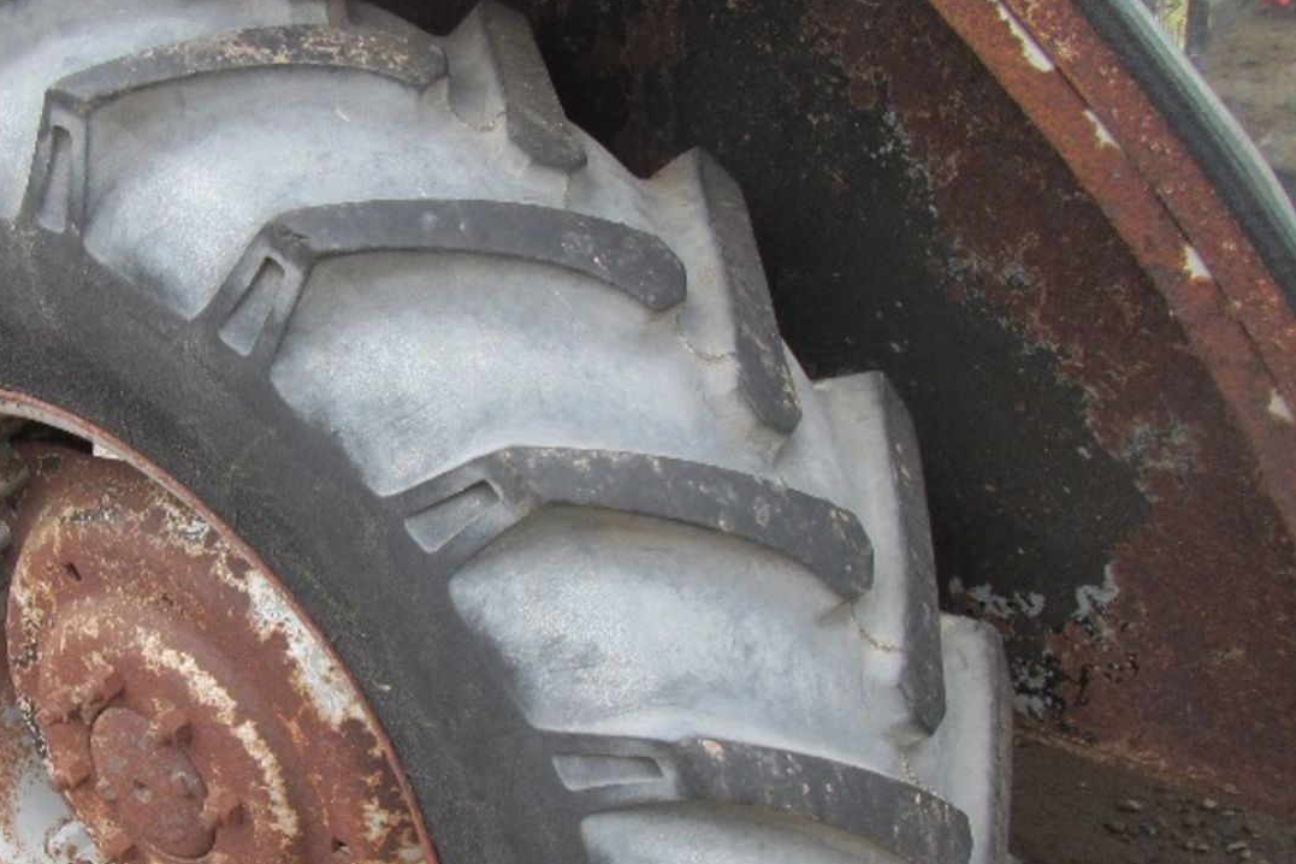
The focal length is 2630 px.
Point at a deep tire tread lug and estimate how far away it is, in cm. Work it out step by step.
Position in the image: (428, 232)
Edge pixels: (220, 284), (674, 252)
Span in the image = √((674 - 220)² + (284 - 252)²) = 455 px
Actual span ≈ 25.2 cm
Distance = focal length × actual span / span in the image = 2630 × 25.2 / 455 = 145.7 cm
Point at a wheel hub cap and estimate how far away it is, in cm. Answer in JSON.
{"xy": [207, 732], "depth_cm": 179.0}
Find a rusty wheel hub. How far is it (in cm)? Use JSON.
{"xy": [145, 789], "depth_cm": 184.2}
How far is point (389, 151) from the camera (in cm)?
149.5
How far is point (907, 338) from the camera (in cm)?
167.6
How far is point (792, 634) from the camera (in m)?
1.46
